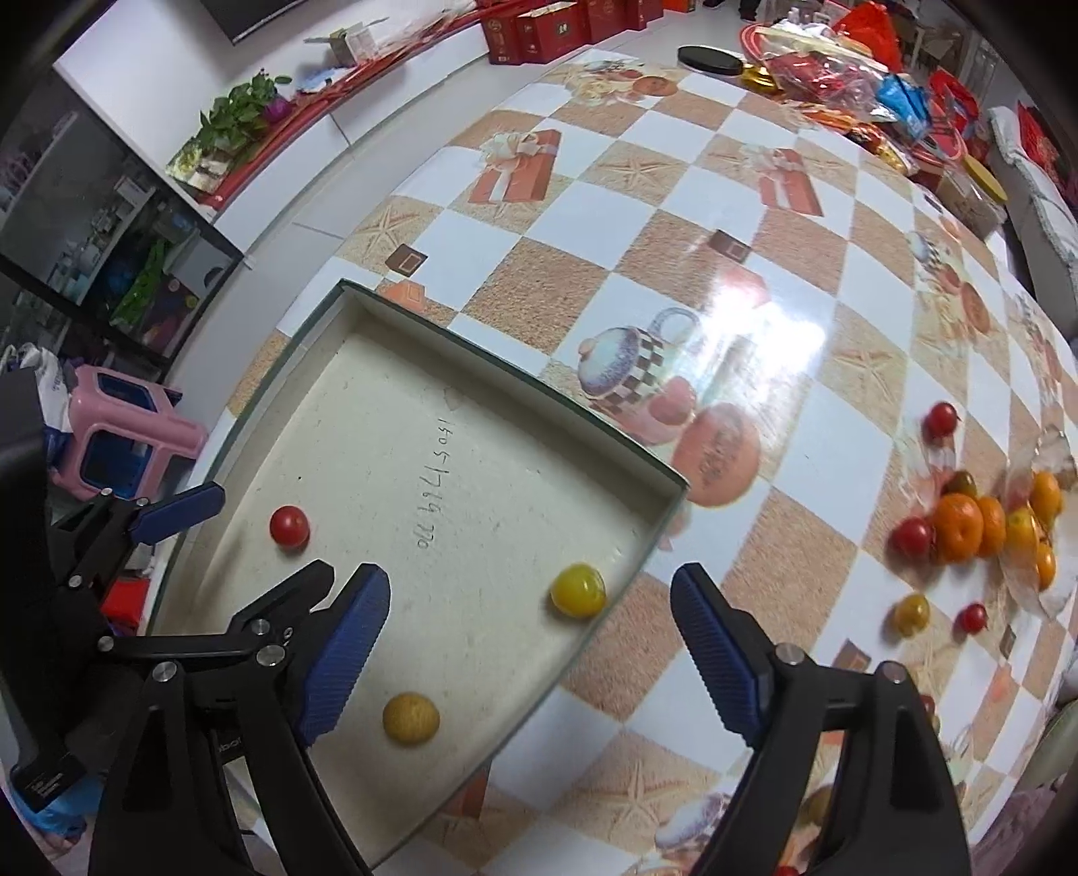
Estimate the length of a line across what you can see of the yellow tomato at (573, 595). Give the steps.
Actual size: about 2.4 cm
Edge pixels: (551, 607), (603, 581)
Size in the image = sqrt((603 - 551)^2 + (607 - 581)^2) = 58 px
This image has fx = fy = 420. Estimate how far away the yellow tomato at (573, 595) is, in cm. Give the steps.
Depth = focal length * actual size / size in the image = 420 * 2.4 / 58 = 17.4 cm
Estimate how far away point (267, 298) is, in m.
1.040
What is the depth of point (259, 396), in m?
0.197
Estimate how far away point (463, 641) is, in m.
0.179
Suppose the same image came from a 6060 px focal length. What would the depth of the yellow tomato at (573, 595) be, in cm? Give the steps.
Depth = focal length * actual size / size in the image = 6060 * 2.4 / 58 = 250.8 cm
